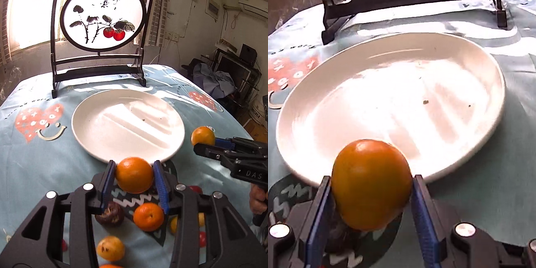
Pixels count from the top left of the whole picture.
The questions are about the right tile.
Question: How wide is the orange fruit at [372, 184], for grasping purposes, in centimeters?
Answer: 3.6 centimeters

